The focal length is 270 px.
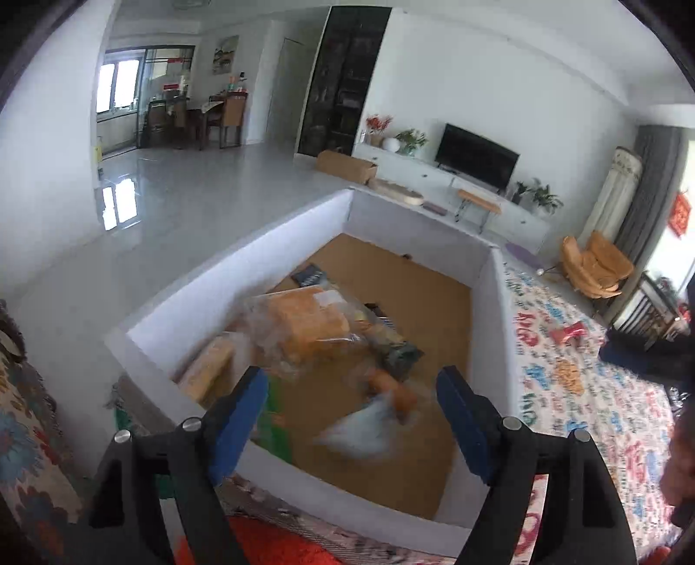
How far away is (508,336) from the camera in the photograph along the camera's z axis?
0.856 feet

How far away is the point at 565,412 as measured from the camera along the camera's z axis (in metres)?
0.303

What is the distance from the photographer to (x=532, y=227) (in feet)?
7.411

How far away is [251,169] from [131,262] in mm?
1841

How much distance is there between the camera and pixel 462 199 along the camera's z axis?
248.8 centimetres

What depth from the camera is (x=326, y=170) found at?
268.3 cm

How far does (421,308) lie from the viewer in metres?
0.420

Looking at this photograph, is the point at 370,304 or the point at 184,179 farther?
the point at 184,179

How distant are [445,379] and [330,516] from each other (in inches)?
3.55

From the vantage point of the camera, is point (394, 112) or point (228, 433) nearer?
point (228, 433)

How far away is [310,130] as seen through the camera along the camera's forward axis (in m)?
2.859

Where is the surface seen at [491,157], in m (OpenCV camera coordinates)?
(1.493, -1.517, 2.281)

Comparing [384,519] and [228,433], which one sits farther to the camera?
[384,519]

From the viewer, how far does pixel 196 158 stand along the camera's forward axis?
2.645 metres

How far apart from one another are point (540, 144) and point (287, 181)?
8.796 feet

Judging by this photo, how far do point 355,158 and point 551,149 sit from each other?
2.175 meters

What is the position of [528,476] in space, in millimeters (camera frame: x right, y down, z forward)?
(43, 43, 44)

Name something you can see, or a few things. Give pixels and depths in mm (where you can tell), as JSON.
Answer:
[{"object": "blurred white-and-orange packet", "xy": [374, 417], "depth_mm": 248}, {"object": "white box", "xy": [183, 300], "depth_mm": 198}, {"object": "patterned cloth", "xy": [587, 391]}, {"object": "tan packet", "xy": [209, 370], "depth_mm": 219}, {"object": "dark packet", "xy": [309, 275], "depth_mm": 403}, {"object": "green-edged packet", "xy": [274, 417], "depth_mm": 220}]
